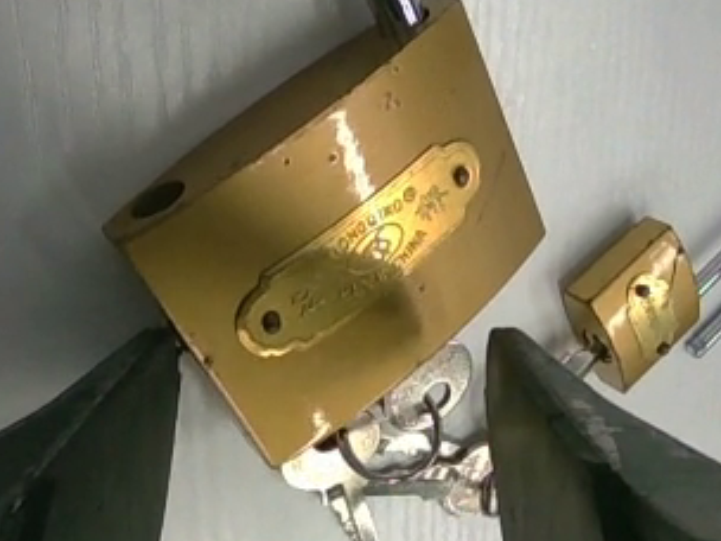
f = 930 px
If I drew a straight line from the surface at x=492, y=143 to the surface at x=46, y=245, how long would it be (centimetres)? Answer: 7.3 centimetres
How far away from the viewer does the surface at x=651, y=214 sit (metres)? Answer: 0.204 metres
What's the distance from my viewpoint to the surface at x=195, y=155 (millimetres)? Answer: 139 millimetres
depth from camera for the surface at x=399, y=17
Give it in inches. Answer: 5.6 inches
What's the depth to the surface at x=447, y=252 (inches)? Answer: 6.1 inches
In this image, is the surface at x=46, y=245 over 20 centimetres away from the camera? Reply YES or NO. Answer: NO
